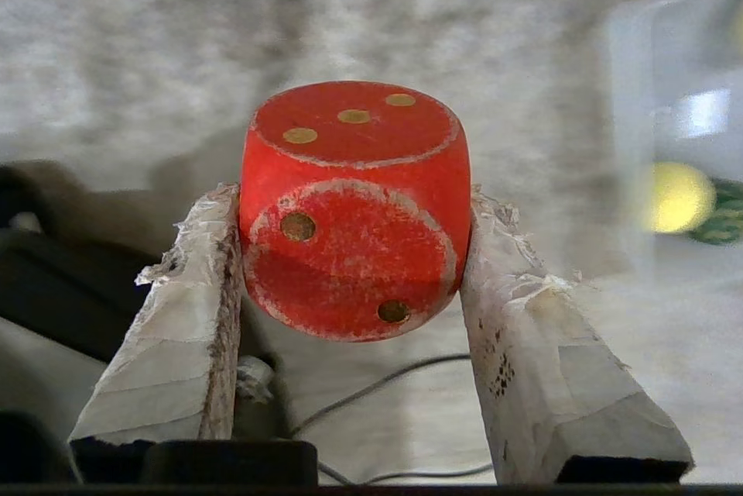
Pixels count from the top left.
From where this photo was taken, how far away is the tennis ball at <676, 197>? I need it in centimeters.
44.0 cm

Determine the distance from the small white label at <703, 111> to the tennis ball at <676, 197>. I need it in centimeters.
8.7 cm

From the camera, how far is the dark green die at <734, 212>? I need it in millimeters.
451 mm

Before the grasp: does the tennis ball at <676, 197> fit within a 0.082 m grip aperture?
yes

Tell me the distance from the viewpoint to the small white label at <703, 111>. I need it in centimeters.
45.0 cm

